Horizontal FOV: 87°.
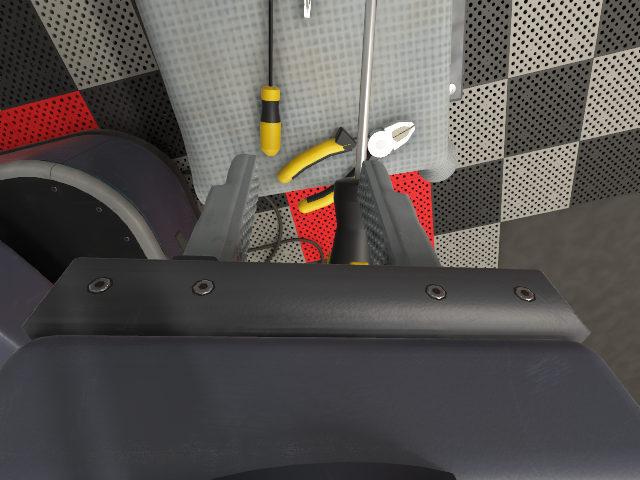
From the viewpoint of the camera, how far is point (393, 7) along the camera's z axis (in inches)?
10.57

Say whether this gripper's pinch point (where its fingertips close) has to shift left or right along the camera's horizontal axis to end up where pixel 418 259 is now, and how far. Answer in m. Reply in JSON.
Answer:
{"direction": "right", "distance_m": 0.035}

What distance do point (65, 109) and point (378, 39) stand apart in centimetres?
60.7

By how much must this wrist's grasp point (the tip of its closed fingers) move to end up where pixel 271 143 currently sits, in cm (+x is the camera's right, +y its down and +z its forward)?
(-3.8, -5.5, 13.9)

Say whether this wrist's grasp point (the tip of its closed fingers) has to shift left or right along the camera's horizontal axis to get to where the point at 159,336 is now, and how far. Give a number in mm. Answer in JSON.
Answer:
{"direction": "left", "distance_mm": 25}

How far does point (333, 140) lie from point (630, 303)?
1.06 m

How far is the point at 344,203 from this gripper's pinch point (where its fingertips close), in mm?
35

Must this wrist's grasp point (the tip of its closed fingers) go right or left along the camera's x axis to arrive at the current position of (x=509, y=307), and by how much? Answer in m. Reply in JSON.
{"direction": "right", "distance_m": 0.046}

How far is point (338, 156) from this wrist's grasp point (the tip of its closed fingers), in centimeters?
17.5

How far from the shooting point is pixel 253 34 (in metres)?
0.27

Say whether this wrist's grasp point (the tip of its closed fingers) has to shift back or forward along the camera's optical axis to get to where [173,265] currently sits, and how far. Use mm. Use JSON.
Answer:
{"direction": "back", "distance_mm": 86}

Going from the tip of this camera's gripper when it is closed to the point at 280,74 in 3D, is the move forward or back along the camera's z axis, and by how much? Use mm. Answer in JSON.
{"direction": "forward", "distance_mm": 128}

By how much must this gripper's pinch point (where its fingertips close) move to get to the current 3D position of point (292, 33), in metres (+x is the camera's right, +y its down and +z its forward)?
(-0.017, -0.138, 0.114)

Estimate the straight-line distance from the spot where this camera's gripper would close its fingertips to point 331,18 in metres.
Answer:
0.18

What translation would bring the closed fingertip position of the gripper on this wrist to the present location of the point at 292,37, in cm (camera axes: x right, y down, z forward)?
(-1.7, -13.5, 11.5)

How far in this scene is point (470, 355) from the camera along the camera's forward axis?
0.203 ft

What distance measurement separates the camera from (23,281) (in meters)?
0.35

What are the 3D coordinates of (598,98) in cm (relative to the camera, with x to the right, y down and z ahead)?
(52.5, -26.7, 63.6)

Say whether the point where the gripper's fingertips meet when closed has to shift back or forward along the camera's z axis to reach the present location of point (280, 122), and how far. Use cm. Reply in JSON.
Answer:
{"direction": "forward", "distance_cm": 13.8}

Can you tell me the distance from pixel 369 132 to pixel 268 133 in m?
0.09
